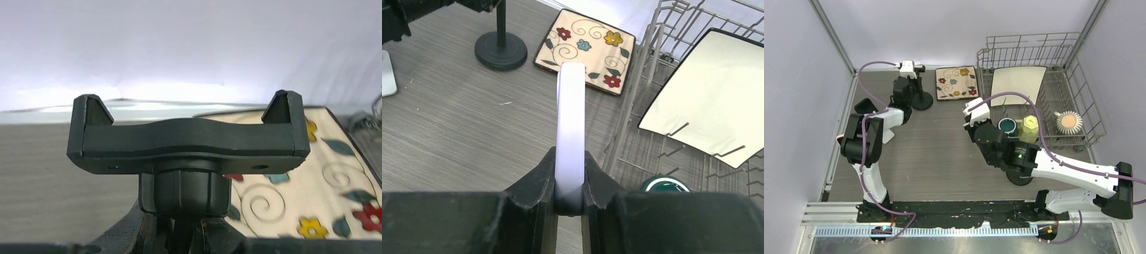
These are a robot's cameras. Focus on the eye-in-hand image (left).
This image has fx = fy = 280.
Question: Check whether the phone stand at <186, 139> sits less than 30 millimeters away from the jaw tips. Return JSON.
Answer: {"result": false}

